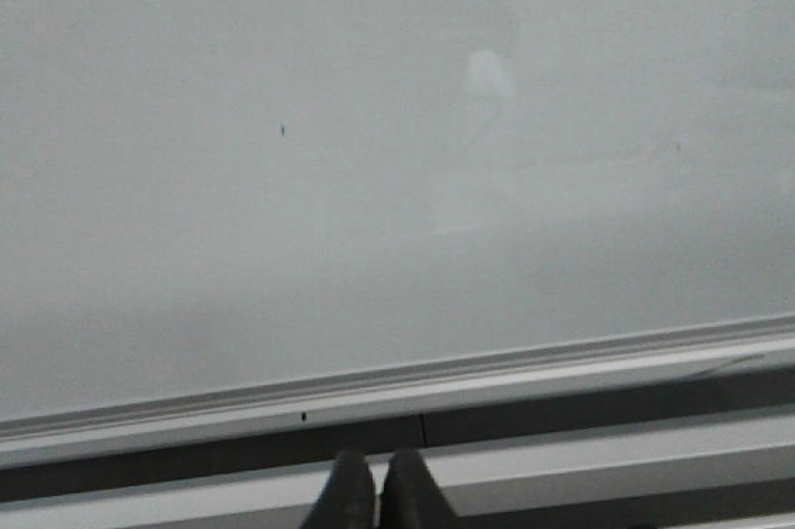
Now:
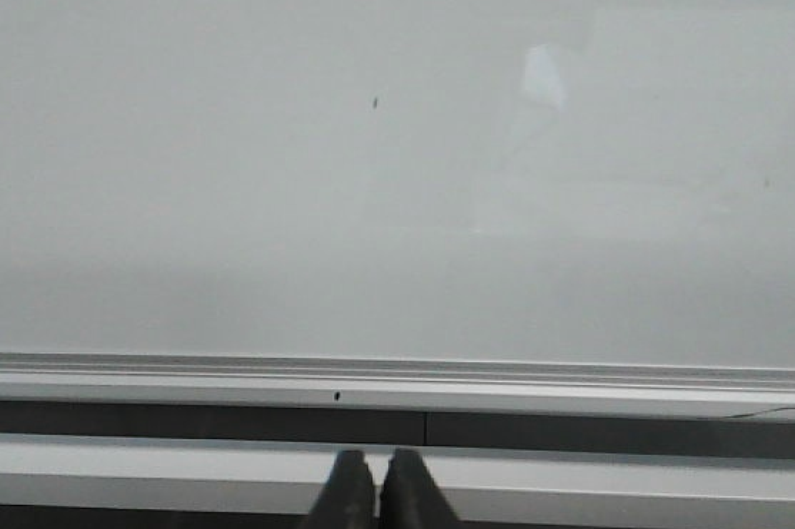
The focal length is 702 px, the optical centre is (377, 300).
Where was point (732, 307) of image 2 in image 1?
[686, 265]
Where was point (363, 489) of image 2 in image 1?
on the gripper
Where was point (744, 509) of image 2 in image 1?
[727, 463]
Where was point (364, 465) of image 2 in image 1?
on the gripper
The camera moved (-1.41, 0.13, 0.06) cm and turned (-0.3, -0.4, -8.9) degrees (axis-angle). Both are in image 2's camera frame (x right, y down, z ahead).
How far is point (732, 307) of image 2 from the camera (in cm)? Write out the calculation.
In image 1: (686, 265)
Lens distortion: small
With the camera's turn undone = (686, 265) rotated by (0.3, 0.4, 8.9) degrees = (694, 310)
Parallax in x = 694 - 732 = -38 px
Pixels from centre = 694 - 377 = 317 px
Depth = (focal length * move right - pixels from centre * move ahead) / parallax = (702 * (-1.41) - 317 * 0.06) / (-38) = (-989.82 - 19.02) / (-38) = -1008.84 / (-38) = 26.5 cm
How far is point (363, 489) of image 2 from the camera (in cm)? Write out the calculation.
In image 1: it moves with the camera, so can't triangulate
Estimated depth ~ 9.6 cm
